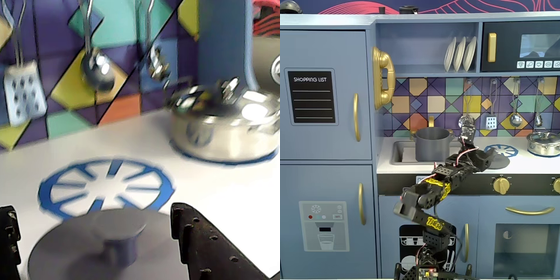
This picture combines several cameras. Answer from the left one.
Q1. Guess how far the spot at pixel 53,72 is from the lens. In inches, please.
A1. 14.8 inches.

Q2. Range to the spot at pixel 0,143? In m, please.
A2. 0.365 meters.

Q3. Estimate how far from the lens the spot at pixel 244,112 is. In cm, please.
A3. 31.2 centimeters.

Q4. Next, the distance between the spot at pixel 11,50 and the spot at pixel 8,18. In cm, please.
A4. 2.9 centimeters.

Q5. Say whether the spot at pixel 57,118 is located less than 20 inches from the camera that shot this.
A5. Yes.

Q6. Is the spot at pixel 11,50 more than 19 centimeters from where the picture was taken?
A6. Yes.

